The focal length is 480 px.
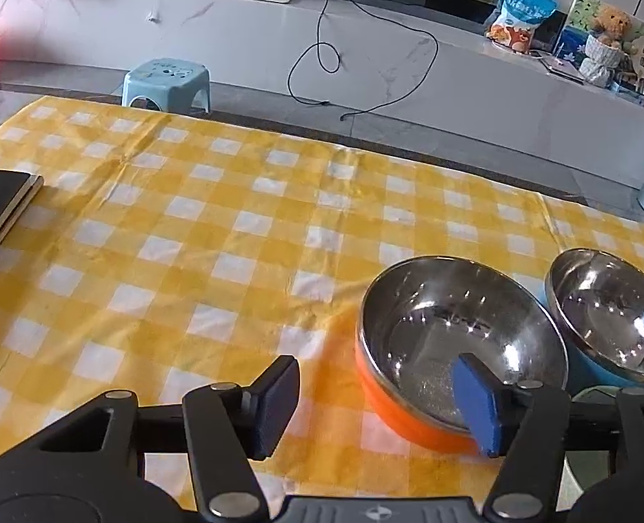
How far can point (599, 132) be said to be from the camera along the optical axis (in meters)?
1.40

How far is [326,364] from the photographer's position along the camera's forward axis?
1.016ft

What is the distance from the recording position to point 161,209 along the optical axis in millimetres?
394

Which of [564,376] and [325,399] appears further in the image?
[325,399]

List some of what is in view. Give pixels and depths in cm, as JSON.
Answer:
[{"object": "bench", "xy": [221, 233], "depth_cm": 38.5}]

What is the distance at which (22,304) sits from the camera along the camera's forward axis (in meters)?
0.30

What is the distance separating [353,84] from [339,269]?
1.20 meters

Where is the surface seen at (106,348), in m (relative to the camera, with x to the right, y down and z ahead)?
(-0.141, 0.056, 0.288)

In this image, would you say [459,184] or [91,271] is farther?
[459,184]

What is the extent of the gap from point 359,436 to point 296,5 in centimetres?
135.5

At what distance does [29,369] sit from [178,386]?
0.10 meters

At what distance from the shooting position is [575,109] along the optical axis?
1.37m

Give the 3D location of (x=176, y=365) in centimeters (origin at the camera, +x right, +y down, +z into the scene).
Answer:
(-9.3, 6.5, 29.0)

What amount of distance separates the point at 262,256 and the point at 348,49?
118.3 centimetres

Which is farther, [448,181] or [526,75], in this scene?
[526,75]

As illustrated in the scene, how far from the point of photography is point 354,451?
0.27 meters

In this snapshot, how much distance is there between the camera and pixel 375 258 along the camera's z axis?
0.39 metres

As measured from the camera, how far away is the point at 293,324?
330 mm
